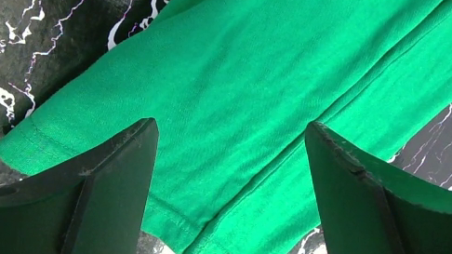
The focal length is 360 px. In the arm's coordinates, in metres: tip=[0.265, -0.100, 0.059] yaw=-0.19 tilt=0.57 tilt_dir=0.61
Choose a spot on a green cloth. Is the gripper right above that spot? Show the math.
Green cloth: pixel (365, 1)
Spot straight below the gripper: (195, 84)
Offset right in the picture ≈ 0.102 m
Offset up in the picture ≈ 0.035 m
Picture right, in the arm's axes = (cos(yaw), sin(yaw)) = (cos(-0.19), sin(-0.19)) = (0.982, -0.189)
Picture up, in the arm's axes = (-sin(yaw), cos(yaw)) = (0.189, 0.982)
Move = offset right × picture right + offset up × picture up = 0.102 × (0.982, -0.189) + 0.035 × (0.189, 0.982) = (0.107, 0.015) m
New position = tip + move = (0.265, -0.100) + (0.107, 0.015) = (0.372, -0.085) m
Distance to move = √(0.107² + 0.015²) = 0.108 m
Lined up (within 0.02 m)? 0.108 ≥ 0.02, so no
